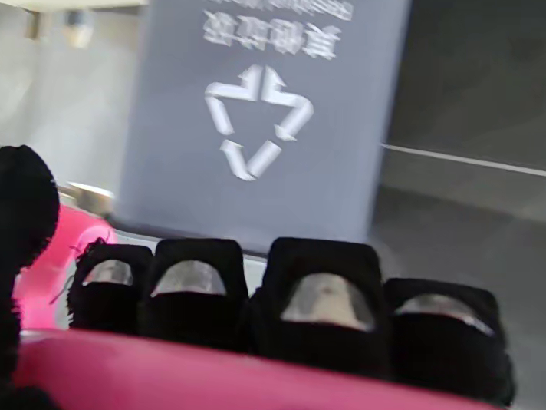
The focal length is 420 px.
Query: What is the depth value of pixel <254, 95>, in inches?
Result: 12.7 in from the camera.
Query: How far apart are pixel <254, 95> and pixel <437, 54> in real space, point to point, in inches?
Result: Somewhere around 9.1 in.
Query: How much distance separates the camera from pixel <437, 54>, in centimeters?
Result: 45.5 cm.
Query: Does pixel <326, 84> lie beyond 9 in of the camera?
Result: yes
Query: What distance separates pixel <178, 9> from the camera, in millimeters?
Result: It's roughly 315 mm from the lens.
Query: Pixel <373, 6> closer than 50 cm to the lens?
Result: yes
